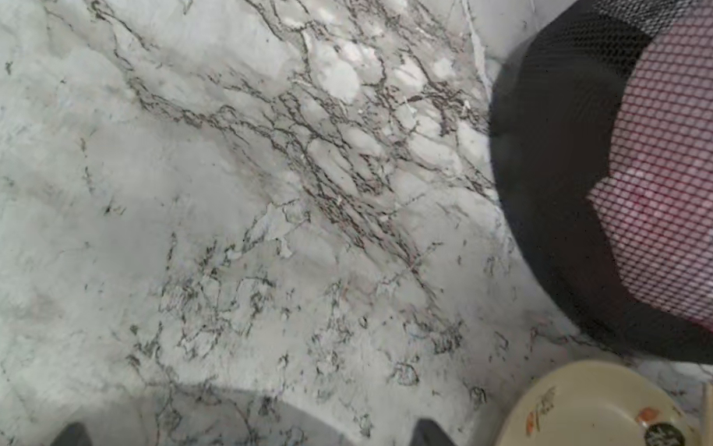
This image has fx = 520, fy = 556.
The point at (x=601, y=417) is at a depth of 0.288 meters.
The straight-line distance between the point at (x=592, y=8) and the point at (x=122, y=162) is 0.245 meters.
Out of the point at (x=174, y=207) and the point at (x=545, y=48), closest to the camera is the point at (x=174, y=207).
Between the point at (x=289, y=338) and the point at (x=592, y=8), the one that lies farther from the camera is the point at (x=592, y=8).
A string stretched from the point at (x=289, y=338) to the point at (x=545, y=48) would measure 0.197 meters.
